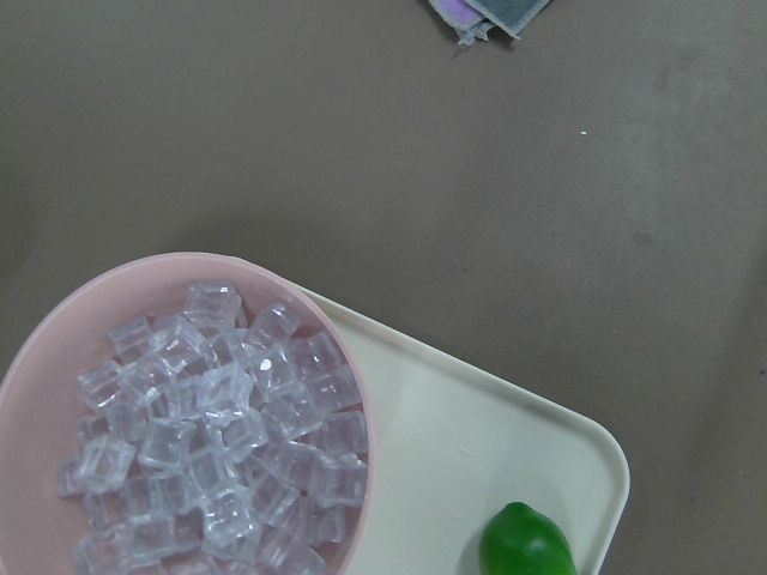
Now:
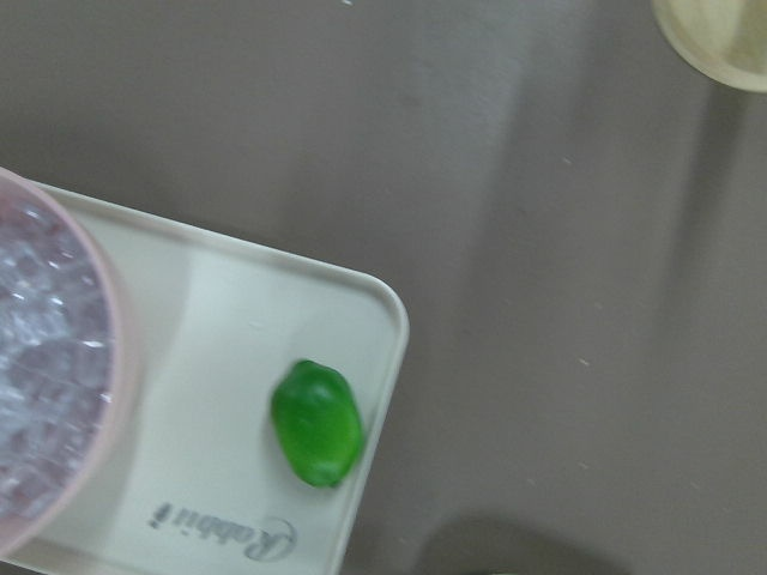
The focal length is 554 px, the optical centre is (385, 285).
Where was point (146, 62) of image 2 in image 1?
[385, 176]
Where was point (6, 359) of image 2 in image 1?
[240, 456]
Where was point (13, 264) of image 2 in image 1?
[268, 366]
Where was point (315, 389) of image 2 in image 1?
[535, 542]
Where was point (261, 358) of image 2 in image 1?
[465, 486]
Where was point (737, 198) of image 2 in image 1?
out of view
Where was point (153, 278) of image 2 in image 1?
[366, 385]
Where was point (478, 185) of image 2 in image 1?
[716, 336]
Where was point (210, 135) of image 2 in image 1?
[437, 252]
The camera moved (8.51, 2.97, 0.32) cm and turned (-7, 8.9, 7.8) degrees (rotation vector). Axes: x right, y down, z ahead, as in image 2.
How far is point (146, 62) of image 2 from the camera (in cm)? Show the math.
Same point in image 1: (385, 176)
Lens distortion: small
Corrected for the turn = (385, 176) rotated by (7, -8.9, -7.8) degrees = (277, 109)
Parallax in x = 277 - 146 = 131 px
Pixels from centre = 277 - 385 = -108 px
Depth = (focal length · move right - pixels from centre · move ahead) / parallax = (554 · 8.51 - (-108) · 0.32) / 131 = (4714.54 - (-34.56)) / 131 = 4749.1 / 131 = 36.3 cm
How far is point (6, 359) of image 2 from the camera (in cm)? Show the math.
Same point in image 1: (240, 456)
Lens distortion: small
Corrected for the turn = (240, 456) rotated by (7, -8.9, -7.8) degrees = (171, 415)
Parallax in x = 171 - 6 = 165 px
Pixels from centre = 171 - 385 = -214 px
Depth = (focal length · move right - pixels from centre · move ahead) / parallax = (554 · 8.51 - (-214) · 0.32) / 165 = (4714.54 - (-68.48)) / 165 = 4783.02 / 165 = 29.0 cm
